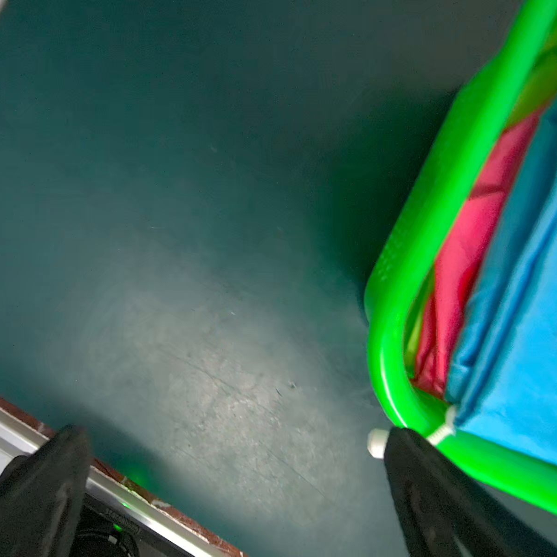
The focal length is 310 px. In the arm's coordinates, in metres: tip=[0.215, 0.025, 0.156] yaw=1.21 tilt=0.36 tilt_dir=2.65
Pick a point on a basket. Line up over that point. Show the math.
Basket: pixel (400, 298)
Going straight down, the gripper lands at: (230, 317)
Error right in the image ≈ 0.075 m
Error up in the image ≈ 0.034 m
Image right, in the arm's axes = (cos(yaw), sin(yaw)) = (cos(1.21), sin(1.21)) = (0.353, 0.936)
Image up, in the arm's axes = (-sin(yaw), cos(yaw)) = (-0.936, 0.353)
Move = error right × image right + error up × image up = 0.075 × (0.353, 0.936) + 0.034 × (-0.936, 0.353) = (-0.005, 0.082) m
New position = tip + move = (0.215, 0.025) + (-0.005, 0.082) = (0.210, 0.107) m
Distance to move = √((-0.005)² + 0.082²) = 0.082 m
Lined up before moving (within 0.02 m)? 0.082 ≥ 0.02, so no
